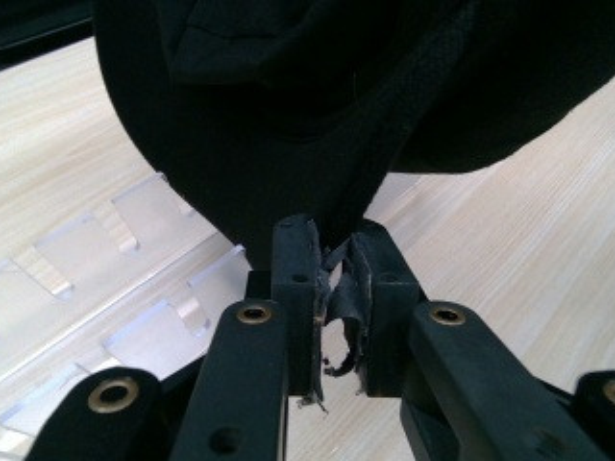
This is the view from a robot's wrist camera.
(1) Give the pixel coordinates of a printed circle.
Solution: This image doesn't seem to have a printed circle in it.
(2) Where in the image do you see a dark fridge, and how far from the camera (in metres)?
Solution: I don't see any dark fridge in this image.
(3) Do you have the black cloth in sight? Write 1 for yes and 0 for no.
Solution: 1
